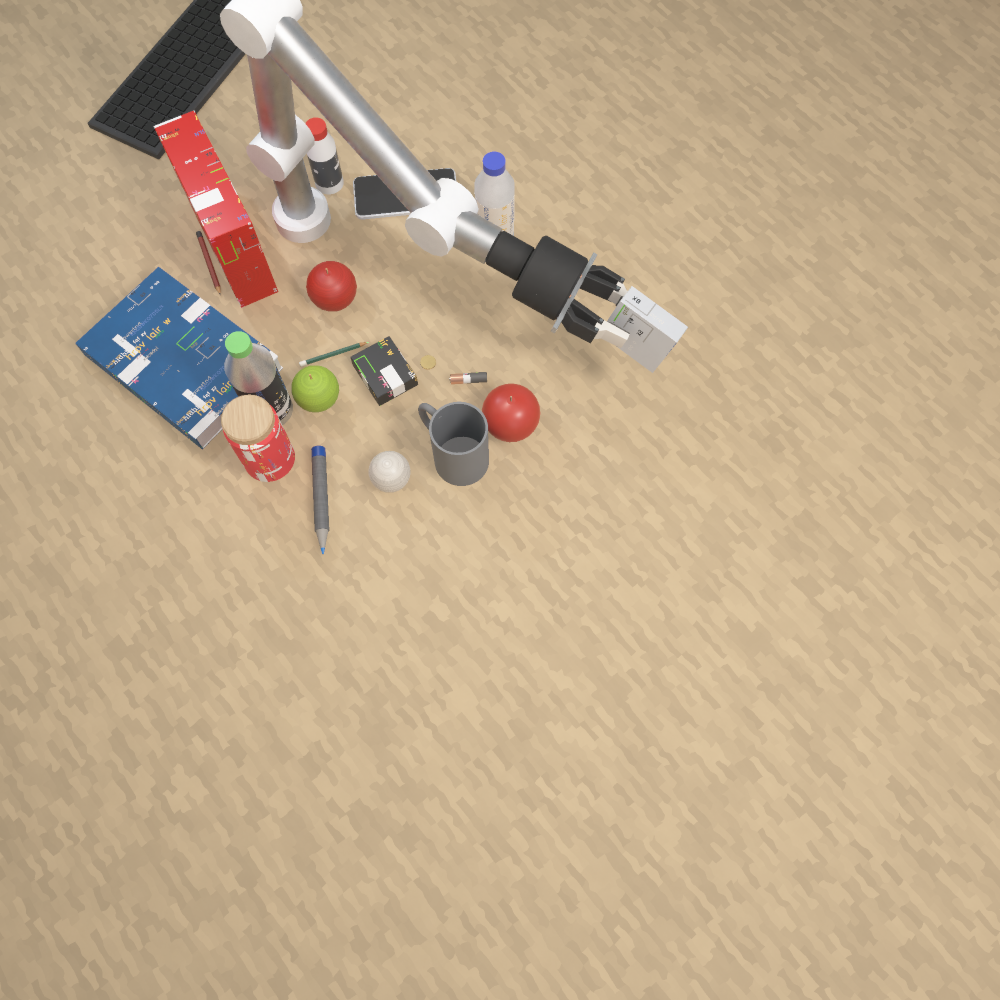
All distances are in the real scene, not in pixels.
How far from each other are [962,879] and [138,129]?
151.1 cm

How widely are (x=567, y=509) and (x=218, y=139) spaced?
0.80 metres

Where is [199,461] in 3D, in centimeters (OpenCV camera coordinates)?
(-40.1, -5.1, 131.3)

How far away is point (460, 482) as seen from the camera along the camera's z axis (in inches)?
50.62

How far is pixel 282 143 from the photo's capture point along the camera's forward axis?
126.2cm

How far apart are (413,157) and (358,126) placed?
2.79 inches

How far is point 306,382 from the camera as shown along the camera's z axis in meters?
1.29

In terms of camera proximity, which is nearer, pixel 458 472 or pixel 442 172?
pixel 458 472

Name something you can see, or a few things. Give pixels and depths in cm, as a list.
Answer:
- pencil (332, 354): 136.3 cm
- box (646, 329): 115.9 cm

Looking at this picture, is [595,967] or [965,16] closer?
[595,967]

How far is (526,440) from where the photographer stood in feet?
4.33

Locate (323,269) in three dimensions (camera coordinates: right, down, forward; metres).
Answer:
(-0.241, -0.315, 1.346)

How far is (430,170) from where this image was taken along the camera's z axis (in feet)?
4.83

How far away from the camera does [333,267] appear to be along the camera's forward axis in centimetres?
134.8

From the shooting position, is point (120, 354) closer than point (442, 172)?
Yes

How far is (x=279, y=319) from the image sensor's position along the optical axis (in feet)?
4.56

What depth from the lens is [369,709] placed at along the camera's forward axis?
3.913 feet

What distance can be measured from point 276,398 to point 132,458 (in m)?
0.22
